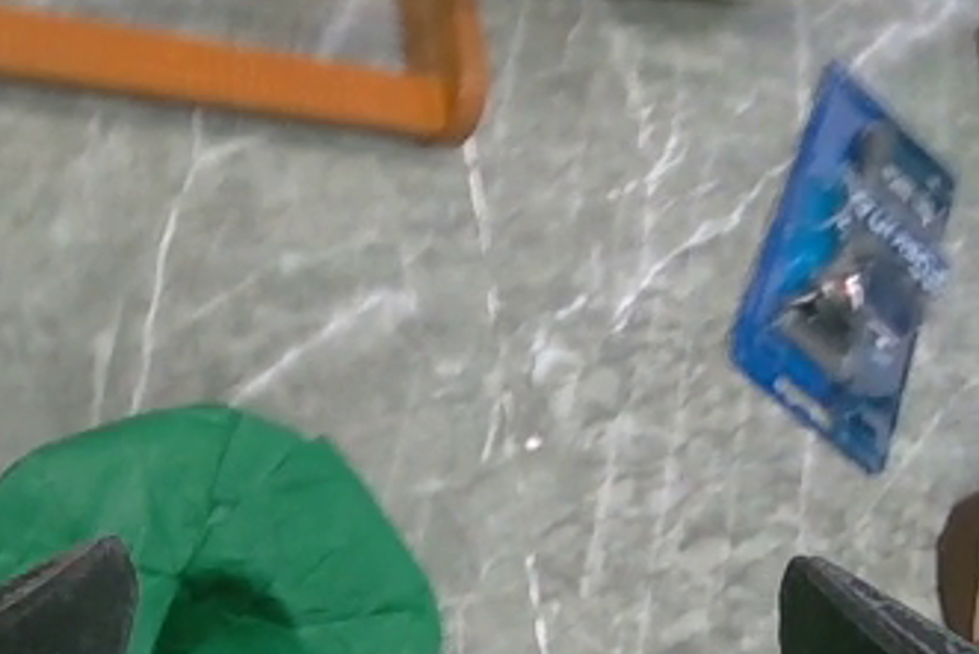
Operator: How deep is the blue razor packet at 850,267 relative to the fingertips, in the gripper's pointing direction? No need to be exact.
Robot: 32 cm
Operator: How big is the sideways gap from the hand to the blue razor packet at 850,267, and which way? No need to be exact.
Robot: right: 16 cm
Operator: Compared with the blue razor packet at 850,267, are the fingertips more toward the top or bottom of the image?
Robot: bottom
